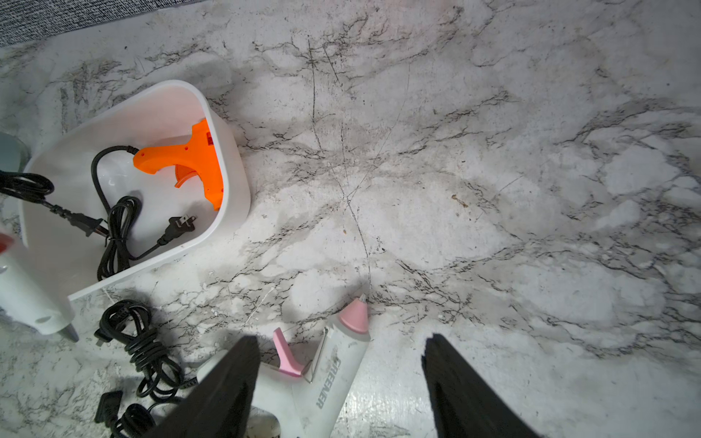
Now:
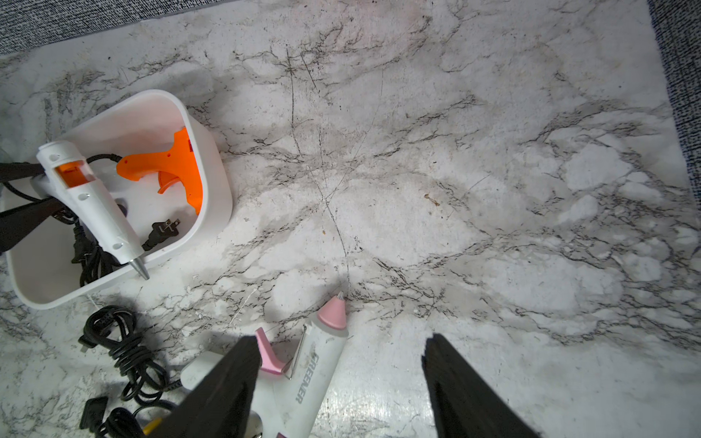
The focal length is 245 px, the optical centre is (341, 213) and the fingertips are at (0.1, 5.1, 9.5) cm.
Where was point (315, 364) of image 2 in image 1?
[336, 368]
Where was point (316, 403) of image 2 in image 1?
[336, 408]
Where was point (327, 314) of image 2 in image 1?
[349, 316]
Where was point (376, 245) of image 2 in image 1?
[399, 247]
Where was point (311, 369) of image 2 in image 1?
[333, 374]
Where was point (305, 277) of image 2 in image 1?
[324, 278]
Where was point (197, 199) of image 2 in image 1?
[215, 194]
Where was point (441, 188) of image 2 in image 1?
[469, 189]
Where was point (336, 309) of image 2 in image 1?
[358, 312]
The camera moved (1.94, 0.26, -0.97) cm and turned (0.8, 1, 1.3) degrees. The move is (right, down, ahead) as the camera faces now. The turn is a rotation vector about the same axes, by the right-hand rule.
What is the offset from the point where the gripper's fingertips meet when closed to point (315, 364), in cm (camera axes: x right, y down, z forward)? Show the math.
Same point in image 1: (336, 368)
Lens distortion: small
Without the rotation = (336, 368) rotated by (-0.8, -1, -1.3) degrees = (335, 373)
Disparity in x = 335 - 315 = 20 px
Pixels from centre = 335 - 341 = -6 px
Depth = (focal length × move right - pixels from centre × move ahead) / disparity = (245 × 1.94 - (-6) × (-0.97)) / 20 = (475.3 - 5.82) / 20 = 469.48 / 20 = 23.5 cm
Right of the camera ≈ -2.6 cm
Down from the camera ≈ 13.6 cm
Offset = (right, down, depth) - fingertips = (-2.6, 13.6, 23.5) - (0.1, 5.1, 9.5) = (-2.7, 8.5, 14.0) cm
Is that point where the fingertips would close? no
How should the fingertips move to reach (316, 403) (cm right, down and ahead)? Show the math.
Same point in image 1: (336, 408)
Lens distortion: small
Without the rotation = (336, 408) rotated by (-0.8, -1, -1.3) degrees = (336, 414)
Disparity in x = 336 - 316 = 20 px
Pixels from centre = 336 - 341 = -5 px
Depth = (focal length × move right - pixels from centre × move ahead) / disparity = (245 × 1.94 - (-5) × (-0.97)) / 20 = (475.3 - 4.85) / 20 = 470.45 / 20 = 23.5 cm
Right of the camera ≈ -2.4 cm
Down from the camera ≈ 17.0 cm
Offset = (right, down, depth) - fingertips = (-2.4, 17.0, 23.5) - (0.1, 5.1, 9.5) = (-2.5, 11.9, 14.0) cm
Is that point where the fingertips would close? no
